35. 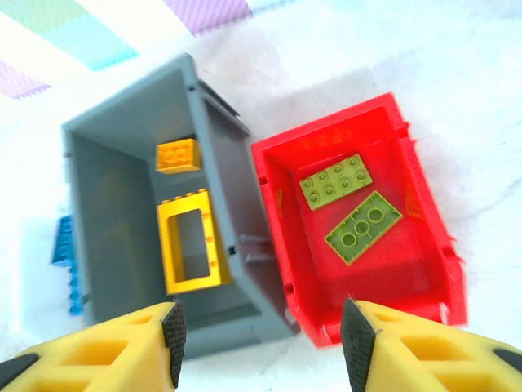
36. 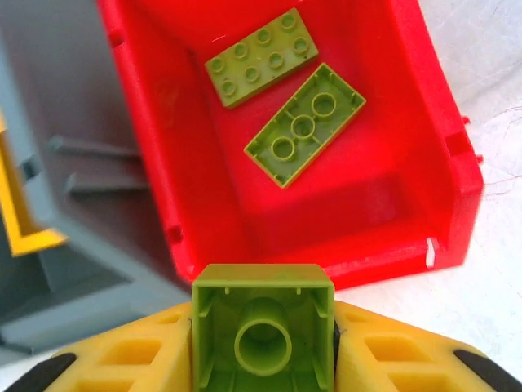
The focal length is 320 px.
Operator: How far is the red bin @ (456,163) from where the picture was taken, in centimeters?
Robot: Around 11.0cm.
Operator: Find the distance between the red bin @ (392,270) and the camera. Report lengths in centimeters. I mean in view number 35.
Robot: The camera is 28.8cm from the red bin @ (392,270).
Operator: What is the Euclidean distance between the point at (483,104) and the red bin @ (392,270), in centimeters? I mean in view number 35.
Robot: 16.9cm or so.
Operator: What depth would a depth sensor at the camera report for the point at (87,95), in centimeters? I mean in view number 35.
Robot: 47.7cm or so.
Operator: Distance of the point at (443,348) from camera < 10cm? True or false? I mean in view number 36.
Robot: True
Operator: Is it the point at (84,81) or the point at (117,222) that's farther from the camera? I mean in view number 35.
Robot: The point at (84,81) sits farther back.
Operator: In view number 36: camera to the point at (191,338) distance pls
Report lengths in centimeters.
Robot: The camera is 7.2cm from the point at (191,338).
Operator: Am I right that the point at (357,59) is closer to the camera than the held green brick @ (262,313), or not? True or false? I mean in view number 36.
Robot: False
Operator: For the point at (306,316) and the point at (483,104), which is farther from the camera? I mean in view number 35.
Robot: The point at (483,104) is further.
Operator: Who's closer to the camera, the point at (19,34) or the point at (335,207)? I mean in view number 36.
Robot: The point at (19,34) is nearer.
